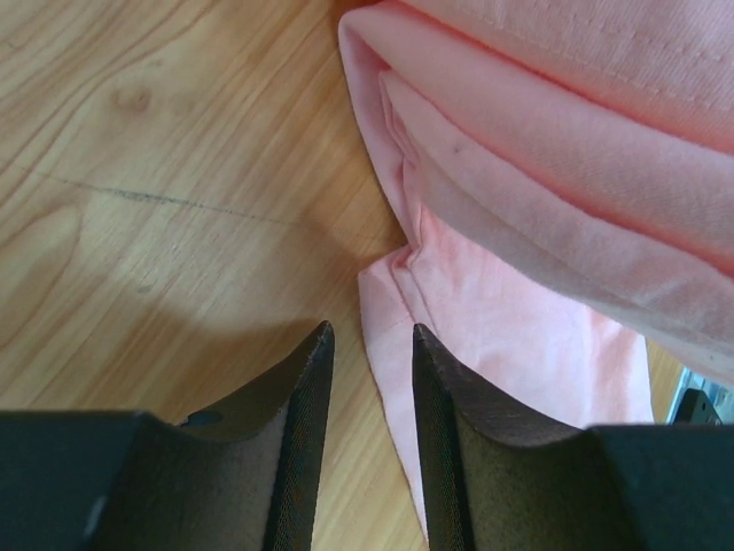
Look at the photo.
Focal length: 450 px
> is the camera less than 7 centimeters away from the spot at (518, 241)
no
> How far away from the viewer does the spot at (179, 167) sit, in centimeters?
12.0 centimeters
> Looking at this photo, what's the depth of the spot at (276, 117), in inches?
5.3 inches
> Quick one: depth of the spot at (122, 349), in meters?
0.114 meters
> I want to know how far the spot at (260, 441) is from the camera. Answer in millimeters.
62 millimeters
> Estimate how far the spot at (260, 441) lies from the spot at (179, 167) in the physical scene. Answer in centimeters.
8.7 centimeters
